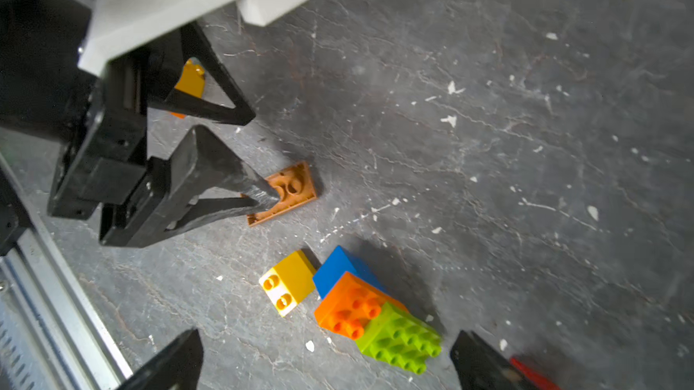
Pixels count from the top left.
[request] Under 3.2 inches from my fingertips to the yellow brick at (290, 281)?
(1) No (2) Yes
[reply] 1
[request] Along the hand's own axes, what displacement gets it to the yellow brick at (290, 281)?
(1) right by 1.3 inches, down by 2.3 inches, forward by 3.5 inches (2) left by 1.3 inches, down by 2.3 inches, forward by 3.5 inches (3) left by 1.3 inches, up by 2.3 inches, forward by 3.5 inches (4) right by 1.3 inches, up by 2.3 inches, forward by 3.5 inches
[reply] 2
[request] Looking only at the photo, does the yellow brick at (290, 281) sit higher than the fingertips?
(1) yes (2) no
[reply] 1
